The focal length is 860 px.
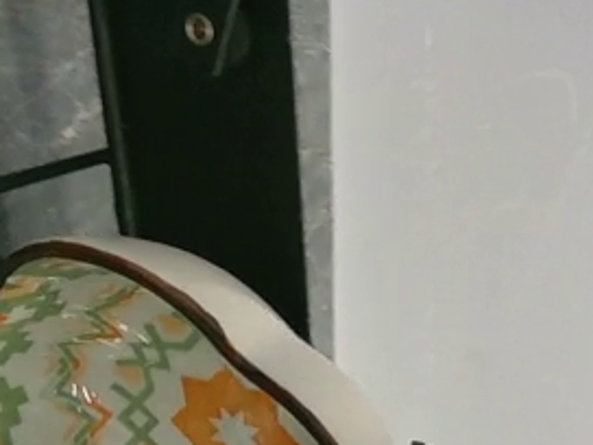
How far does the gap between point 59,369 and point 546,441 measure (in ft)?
0.746

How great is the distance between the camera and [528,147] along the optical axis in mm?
308

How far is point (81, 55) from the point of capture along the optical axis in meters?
0.205

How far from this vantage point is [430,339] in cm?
35.2

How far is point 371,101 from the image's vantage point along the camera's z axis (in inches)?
13.50

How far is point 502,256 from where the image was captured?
0.324 meters

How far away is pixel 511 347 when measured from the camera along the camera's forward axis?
12.98 inches

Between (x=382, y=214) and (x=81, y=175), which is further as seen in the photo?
(x=382, y=214)

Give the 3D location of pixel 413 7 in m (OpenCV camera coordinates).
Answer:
(0.044, -0.079, 0.325)

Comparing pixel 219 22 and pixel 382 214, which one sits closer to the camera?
pixel 219 22

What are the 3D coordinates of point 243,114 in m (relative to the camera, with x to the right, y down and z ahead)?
(-0.009, -0.019, 0.162)

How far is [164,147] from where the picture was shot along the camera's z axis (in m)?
0.177

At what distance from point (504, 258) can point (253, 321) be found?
21.3 cm

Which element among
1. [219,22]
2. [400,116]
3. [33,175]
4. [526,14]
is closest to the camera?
[219,22]

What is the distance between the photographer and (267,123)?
0.160 m

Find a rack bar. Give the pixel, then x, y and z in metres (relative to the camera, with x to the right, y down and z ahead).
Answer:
(192,142), at (-0.020, -0.015, 0.172)

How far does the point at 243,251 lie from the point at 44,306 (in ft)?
0.126
